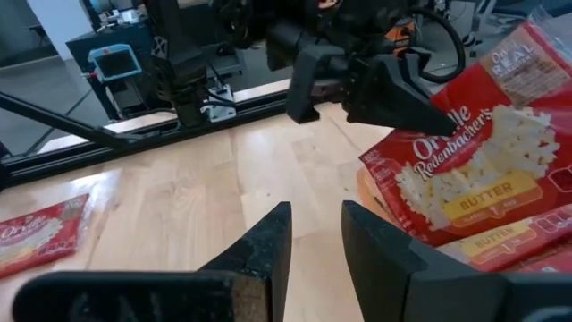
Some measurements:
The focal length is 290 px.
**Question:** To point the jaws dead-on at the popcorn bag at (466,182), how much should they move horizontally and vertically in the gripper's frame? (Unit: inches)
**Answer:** 5.1 inches right; 1.5 inches down

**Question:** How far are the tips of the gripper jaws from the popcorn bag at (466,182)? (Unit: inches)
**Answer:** 6.9 inches

